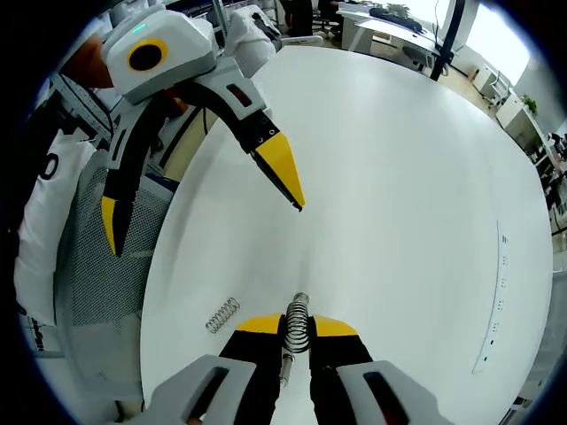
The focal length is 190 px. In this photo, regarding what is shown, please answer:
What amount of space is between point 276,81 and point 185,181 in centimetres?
27.6

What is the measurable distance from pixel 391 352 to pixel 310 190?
23.1 cm

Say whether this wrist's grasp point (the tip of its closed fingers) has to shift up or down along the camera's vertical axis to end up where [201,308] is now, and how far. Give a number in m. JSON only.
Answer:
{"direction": "down", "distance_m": 0.041}

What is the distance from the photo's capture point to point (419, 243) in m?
0.202

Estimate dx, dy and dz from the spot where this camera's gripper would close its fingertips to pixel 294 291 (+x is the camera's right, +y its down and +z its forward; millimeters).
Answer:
(-1, 11, 74)

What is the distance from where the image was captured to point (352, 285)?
197mm

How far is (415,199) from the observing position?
0.716 feet

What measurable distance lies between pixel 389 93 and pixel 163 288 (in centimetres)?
53.8

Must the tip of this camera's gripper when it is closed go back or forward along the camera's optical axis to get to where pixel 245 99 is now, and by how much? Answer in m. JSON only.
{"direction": "back", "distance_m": 0.023}

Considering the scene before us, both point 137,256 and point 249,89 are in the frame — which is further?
point 137,256

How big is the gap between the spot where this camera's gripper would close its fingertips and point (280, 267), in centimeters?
8.6

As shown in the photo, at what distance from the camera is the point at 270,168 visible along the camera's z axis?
4.44 inches

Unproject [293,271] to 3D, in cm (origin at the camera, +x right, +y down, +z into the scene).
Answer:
(0.2, 5.0, 20.6)

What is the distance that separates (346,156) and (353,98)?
15.0cm

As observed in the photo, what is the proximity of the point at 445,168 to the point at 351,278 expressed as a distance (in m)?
0.250

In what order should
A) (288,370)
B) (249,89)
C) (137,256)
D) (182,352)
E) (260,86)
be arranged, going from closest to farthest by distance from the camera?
(249,89) → (288,370) → (182,352) → (137,256) → (260,86)

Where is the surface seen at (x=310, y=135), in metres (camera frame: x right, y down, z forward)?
(0.028, -0.134, 0.255)

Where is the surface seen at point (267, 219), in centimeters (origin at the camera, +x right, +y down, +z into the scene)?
(-3.0, -0.9, 22.5)

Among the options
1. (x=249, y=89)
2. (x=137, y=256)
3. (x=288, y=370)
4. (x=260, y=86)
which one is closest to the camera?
(x=249, y=89)

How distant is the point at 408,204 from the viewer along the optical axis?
217 millimetres

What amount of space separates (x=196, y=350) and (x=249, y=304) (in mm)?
107

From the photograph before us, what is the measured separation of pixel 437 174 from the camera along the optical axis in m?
0.226

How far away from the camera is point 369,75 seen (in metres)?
0.304

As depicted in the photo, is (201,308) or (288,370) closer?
(288,370)

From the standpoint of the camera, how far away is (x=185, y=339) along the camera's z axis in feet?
0.618

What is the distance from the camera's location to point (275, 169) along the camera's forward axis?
0.366ft

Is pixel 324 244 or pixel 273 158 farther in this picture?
pixel 324 244
